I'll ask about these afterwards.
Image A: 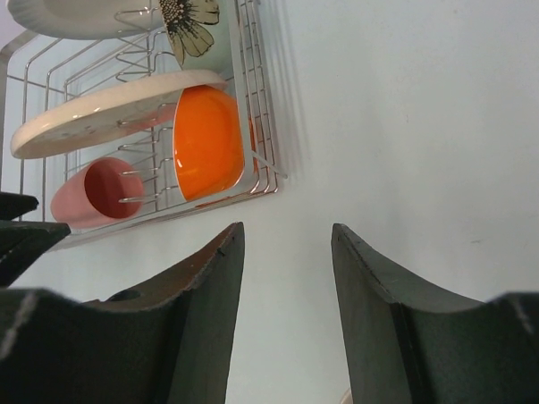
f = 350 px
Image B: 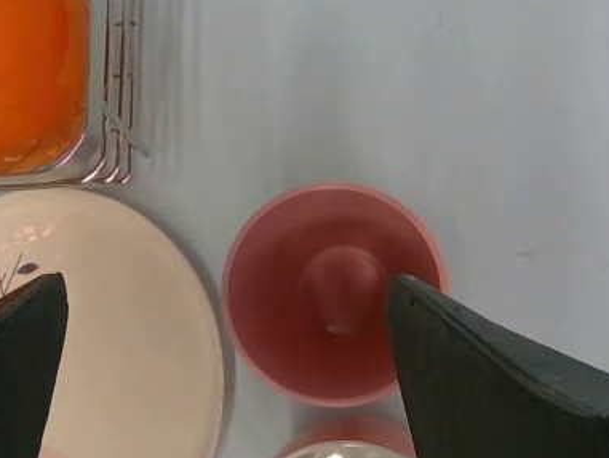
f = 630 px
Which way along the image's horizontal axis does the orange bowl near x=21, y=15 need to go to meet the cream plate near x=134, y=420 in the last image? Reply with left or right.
Right.
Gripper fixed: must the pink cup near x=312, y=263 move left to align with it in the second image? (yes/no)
Yes.
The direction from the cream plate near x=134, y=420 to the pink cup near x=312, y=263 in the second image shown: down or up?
Up.
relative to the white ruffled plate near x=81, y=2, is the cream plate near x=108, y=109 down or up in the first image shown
Down.
